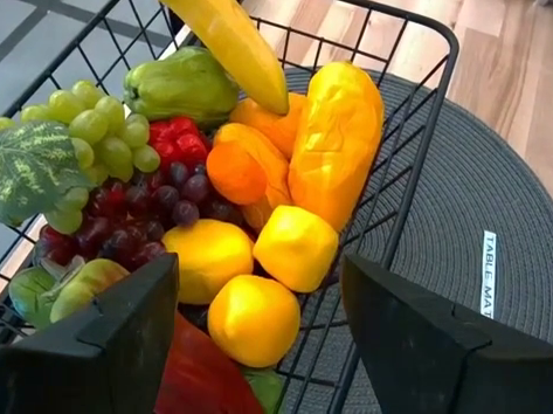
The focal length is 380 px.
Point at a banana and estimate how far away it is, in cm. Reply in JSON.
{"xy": [211, 11], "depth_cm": 26.4}
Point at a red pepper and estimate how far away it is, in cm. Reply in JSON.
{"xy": [179, 143], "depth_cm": 27.2}
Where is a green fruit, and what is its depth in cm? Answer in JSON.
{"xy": [179, 85], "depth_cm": 28.3}
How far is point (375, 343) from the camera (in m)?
0.087
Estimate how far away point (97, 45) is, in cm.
159.3
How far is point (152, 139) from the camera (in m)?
0.277
